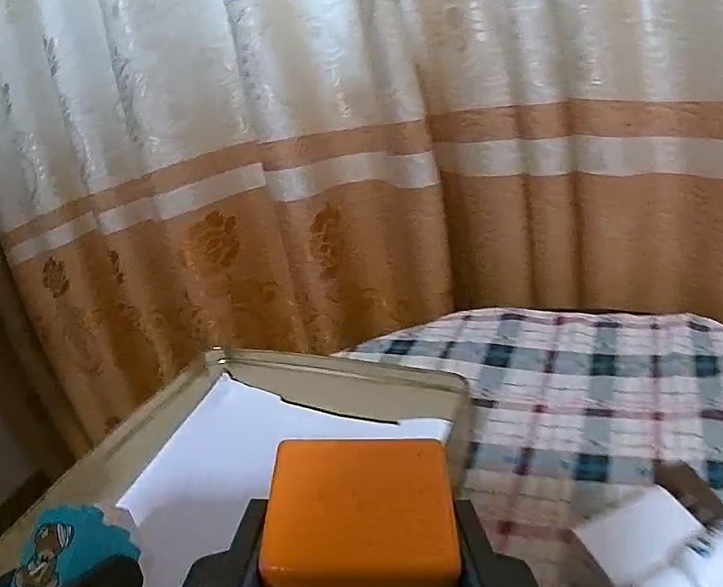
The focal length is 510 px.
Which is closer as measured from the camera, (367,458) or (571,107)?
(367,458)

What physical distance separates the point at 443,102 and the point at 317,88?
0.152 m

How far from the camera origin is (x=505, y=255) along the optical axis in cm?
49.3

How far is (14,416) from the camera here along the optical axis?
42.56 inches

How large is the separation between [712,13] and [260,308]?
2.098 feet

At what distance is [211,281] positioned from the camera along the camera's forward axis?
2.184ft

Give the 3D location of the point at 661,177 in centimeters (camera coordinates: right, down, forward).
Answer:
(25.9, -11.1, 38.6)

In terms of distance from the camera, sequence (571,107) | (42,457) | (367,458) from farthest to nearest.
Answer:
(42,457)
(571,107)
(367,458)

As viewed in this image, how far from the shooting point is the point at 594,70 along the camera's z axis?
0.372m

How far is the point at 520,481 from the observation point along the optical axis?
0.880 ft

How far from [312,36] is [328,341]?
0.356 m

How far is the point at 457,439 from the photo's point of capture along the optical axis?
0.852 feet

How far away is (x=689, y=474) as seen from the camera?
0.214m

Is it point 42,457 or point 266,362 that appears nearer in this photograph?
point 266,362

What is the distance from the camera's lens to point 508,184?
1.509ft

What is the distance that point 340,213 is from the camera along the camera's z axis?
0.574 meters

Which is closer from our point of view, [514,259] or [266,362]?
[266,362]

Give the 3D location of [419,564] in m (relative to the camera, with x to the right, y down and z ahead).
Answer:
(0.011, 0.050, 0.086)

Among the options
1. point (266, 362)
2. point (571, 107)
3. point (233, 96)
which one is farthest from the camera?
point (233, 96)

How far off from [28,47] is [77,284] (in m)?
0.441

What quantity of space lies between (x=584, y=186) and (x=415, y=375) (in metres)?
0.247

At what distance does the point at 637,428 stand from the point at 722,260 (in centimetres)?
20.0

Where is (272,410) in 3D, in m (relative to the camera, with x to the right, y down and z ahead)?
(-0.063, 0.082, 0.349)
